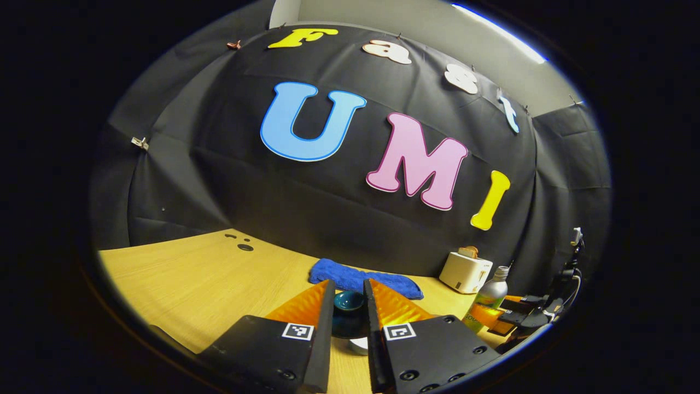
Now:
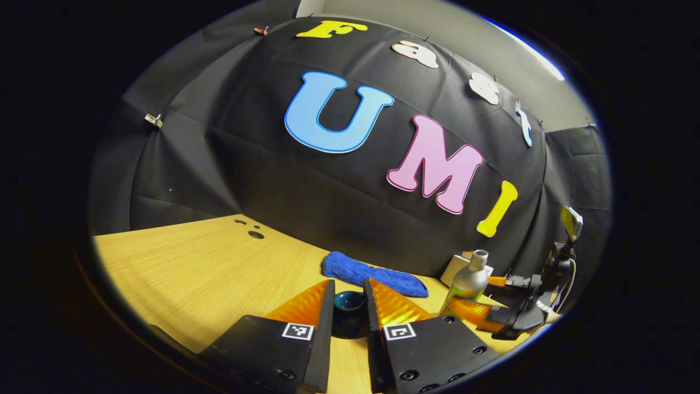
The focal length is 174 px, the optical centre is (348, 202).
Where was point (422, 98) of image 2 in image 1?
[396, 96]
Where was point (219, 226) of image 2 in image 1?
[210, 241]
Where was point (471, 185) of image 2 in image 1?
[457, 179]
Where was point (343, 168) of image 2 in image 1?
[322, 175]
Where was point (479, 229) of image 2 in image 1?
[473, 223]
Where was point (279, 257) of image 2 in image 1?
[266, 267]
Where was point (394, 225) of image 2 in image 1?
[381, 228]
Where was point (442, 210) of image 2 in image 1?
[430, 208]
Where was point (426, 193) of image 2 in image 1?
[410, 192]
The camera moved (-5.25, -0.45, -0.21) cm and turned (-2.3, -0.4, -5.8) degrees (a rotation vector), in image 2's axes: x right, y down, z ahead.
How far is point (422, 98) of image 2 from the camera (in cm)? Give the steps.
Same point in image 1: (396, 96)
Lens distortion: too large to triangulate
Estimated depth ≈ 52.5 cm
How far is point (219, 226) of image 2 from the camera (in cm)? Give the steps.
Same point in image 1: (210, 241)
Lens distortion: too large to triangulate
Estimated depth ≈ 41.2 cm
